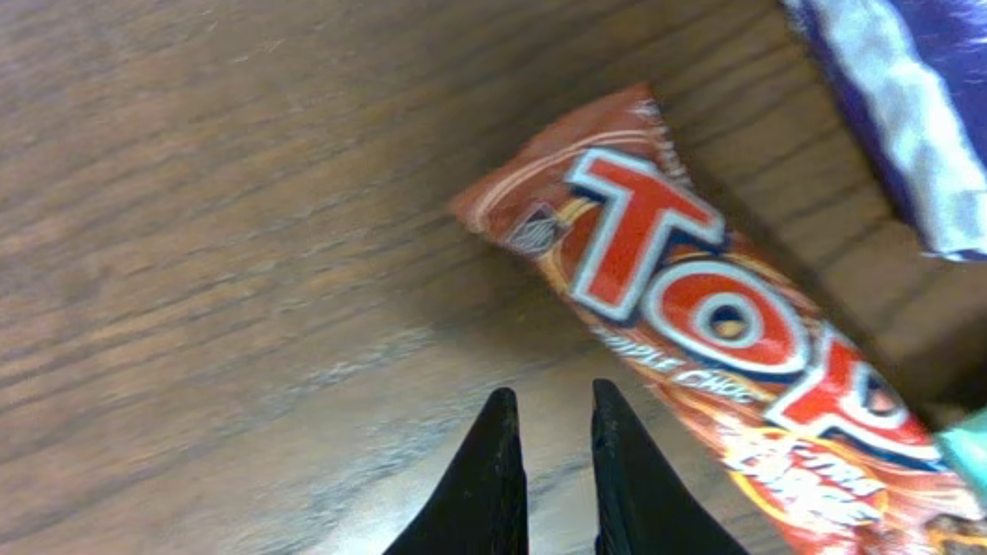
1. Must the end effector translate rightward to align with the red snack bar?
Yes.
2. how far do the fingers have to go forward to get to the red snack bar
The red snack bar is 2.3 cm ahead.
